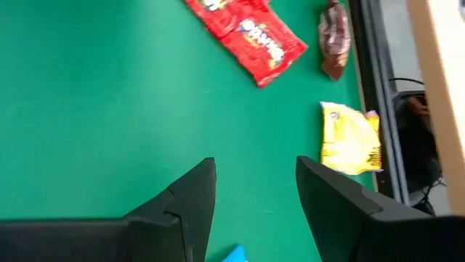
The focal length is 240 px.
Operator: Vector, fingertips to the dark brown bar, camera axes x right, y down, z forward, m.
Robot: (0.098, -0.114, 0.140)
